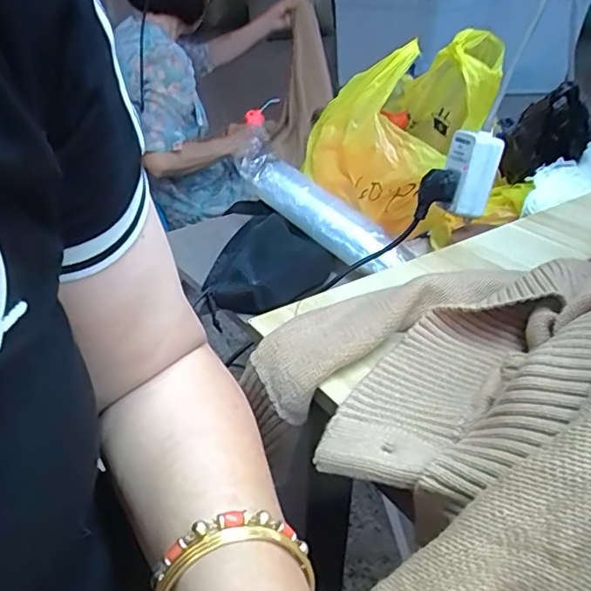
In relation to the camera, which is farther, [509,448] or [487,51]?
[487,51]

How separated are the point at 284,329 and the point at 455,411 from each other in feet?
0.414

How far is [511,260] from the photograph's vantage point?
0.490m

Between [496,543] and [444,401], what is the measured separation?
116 mm

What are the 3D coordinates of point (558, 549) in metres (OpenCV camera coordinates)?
(0.103, 0.099, 0.223)

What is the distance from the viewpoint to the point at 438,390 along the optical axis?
35.3 centimetres

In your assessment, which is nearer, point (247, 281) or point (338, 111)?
point (247, 281)

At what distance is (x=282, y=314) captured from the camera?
0.436m

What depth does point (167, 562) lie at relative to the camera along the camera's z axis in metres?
0.210

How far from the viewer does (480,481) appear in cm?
27.4

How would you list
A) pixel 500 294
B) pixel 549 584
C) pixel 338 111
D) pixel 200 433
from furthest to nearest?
pixel 338 111
pixel 500 294
pixel 200 433
pixel 549 584

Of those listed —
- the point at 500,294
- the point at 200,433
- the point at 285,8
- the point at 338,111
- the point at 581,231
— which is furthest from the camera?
the point at 285,8

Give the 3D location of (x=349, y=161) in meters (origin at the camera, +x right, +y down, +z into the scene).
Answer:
(0.076, -0.191, 0.816)

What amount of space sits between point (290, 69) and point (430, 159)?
1039mm

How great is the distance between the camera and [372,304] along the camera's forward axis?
398mm

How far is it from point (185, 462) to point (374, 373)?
0.162 meters

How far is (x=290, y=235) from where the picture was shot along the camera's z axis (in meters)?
0.799

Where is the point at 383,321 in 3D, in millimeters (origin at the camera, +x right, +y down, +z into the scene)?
(60, 17, 385)

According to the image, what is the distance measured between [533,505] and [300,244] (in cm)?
61.1

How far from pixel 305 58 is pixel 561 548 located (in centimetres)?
158.8

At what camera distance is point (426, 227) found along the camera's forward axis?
0.855 metres

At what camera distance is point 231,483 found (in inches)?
9.17
